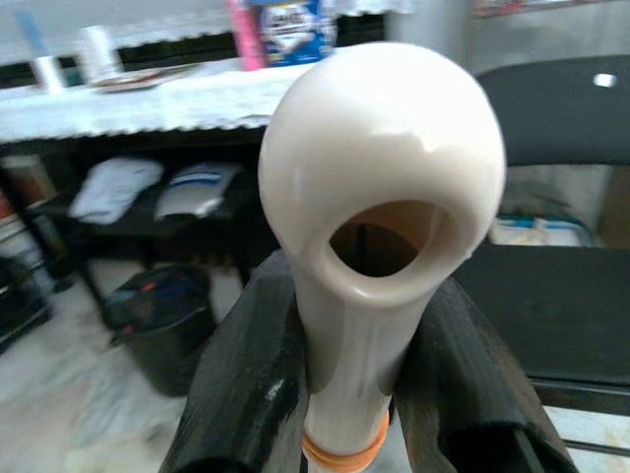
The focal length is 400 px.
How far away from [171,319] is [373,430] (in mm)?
928

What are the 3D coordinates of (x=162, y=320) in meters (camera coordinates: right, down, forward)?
(-0.361, 0.194, 0.938)

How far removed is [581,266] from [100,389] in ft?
4.163

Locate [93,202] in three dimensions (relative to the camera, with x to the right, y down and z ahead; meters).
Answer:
(-0.587, -0.096, 1.043)

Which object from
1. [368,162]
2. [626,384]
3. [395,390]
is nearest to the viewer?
[368,162]

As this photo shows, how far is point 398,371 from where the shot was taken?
75 millimetres

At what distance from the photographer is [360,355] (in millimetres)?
66

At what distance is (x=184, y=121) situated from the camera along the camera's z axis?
38.23 inches

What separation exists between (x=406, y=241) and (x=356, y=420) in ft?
0.142

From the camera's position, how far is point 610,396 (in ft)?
1.808

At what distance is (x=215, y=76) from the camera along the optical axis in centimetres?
95.0

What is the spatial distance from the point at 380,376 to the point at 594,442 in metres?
0.989

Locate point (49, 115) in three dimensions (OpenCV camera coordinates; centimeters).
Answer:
(-72.6, -33.7, 107.6)

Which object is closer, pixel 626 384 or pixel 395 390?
pixel 395 390

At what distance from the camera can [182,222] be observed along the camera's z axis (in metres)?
0.998

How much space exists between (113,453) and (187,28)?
1.144 meters

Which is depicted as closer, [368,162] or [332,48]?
[368,162]

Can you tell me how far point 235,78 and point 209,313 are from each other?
1.891ft

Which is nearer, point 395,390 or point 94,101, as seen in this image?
point 395,390

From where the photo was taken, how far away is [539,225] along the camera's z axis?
1.139 metres

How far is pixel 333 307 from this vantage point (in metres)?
0.060

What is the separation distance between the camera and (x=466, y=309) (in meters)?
0.069

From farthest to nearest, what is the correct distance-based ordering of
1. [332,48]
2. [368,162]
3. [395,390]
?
[332,48]
[395,390]
[368,162]
